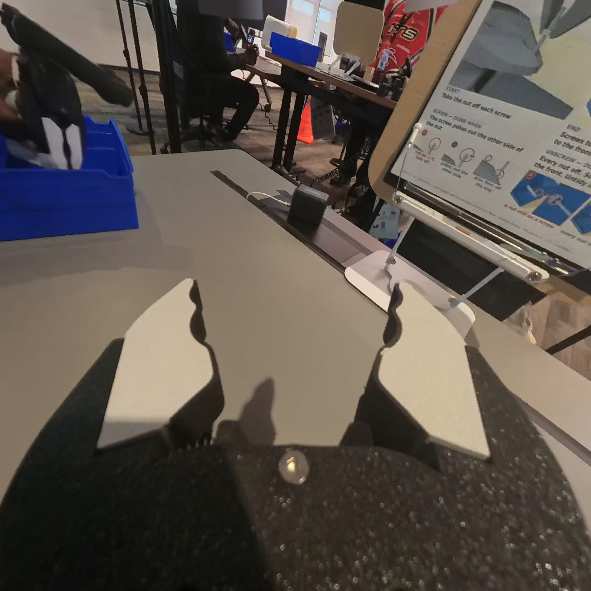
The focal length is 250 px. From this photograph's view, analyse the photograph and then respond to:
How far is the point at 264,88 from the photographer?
13.210 ft

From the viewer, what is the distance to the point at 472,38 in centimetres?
27.5

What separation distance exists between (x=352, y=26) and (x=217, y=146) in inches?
57.99

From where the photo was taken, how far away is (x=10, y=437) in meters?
0.212

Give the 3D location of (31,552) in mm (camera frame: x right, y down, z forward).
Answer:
(-44, 43, 41)

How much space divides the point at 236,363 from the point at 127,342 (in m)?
0.231

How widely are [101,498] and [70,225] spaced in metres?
0.455

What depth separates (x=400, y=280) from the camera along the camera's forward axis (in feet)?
1.557

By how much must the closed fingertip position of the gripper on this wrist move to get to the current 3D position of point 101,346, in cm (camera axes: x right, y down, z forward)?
(-21.9, 6.7, 13.7)

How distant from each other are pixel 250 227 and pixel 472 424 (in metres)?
0.489

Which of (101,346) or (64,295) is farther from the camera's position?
(64,295)

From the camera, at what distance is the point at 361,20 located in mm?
1478

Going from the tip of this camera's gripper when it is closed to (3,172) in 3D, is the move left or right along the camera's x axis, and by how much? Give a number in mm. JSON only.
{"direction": "left", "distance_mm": 335}

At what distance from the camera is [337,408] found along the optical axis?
294mm

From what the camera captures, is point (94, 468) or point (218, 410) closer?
point (94, 468)

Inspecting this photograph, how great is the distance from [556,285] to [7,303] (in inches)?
25.47

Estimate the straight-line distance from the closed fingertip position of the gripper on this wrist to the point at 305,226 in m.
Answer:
0.433

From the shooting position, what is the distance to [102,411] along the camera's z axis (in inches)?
2.44

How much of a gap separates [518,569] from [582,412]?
1.756ft

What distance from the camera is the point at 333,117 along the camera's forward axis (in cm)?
237.3

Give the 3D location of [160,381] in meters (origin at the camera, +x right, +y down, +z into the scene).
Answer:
(-0.038, 0.024, 0.070)

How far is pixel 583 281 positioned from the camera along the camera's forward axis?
0.919 ft

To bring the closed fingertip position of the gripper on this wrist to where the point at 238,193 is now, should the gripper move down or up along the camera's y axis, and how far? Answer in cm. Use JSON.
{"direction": "up", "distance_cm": 22.9}

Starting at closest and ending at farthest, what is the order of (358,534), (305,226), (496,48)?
(358,534), (496,48), (305,226)

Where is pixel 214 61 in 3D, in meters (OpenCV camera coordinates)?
(-0.578, -1.665, 1.766)

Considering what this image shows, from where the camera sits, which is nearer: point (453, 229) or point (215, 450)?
point (215, 450)

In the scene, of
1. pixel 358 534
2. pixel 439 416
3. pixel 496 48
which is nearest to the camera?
pixel 358 534
